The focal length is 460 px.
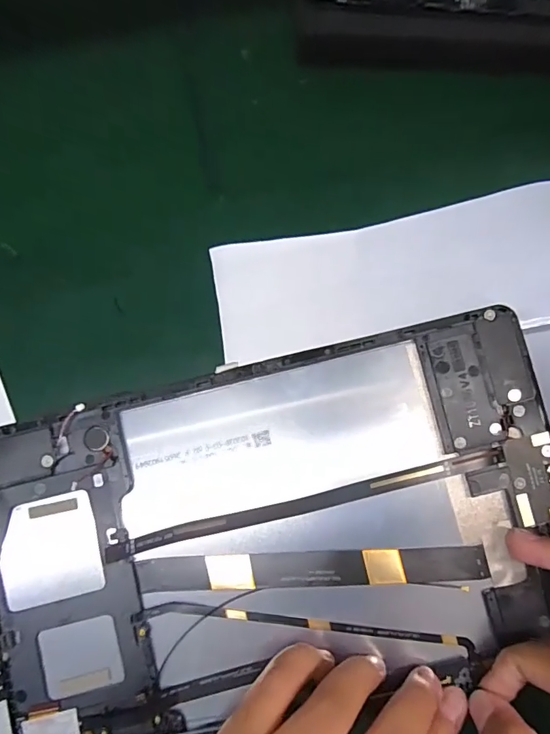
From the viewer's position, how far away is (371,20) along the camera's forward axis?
0.893ft

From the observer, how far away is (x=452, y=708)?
153 mm

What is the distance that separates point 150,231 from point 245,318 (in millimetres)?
76

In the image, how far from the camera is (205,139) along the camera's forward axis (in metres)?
0.295

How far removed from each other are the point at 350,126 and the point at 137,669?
0.974 ft

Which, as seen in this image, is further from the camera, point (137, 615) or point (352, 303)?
point (352, 303)

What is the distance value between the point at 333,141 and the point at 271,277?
8.9 centimetres

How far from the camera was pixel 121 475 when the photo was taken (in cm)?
19.6

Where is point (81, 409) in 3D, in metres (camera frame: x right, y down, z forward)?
(-0.080, 0.020, 0.200)

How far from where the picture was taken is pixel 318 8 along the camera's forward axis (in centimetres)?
27.5

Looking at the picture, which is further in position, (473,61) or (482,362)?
(473,61)

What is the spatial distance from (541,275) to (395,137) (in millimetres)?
119

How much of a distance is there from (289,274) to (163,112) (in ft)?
0.442

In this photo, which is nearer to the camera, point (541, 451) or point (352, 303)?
point (541, 451)

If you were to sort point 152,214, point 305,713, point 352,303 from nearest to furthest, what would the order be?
point 305,713
point 352,303
point 152,214

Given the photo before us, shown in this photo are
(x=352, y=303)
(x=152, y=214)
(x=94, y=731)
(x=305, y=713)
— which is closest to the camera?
(x=305, y=713)

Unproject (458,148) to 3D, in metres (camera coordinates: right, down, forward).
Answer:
(0.109, -0.125, 0.273)

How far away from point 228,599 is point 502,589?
0.113 metres

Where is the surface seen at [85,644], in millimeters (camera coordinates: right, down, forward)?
(-76, 114, 183)

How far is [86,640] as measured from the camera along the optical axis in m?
0.183

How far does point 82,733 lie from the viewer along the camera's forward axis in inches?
6.91

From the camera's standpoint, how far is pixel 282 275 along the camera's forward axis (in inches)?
10.40

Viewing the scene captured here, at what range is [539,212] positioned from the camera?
22.5 cm
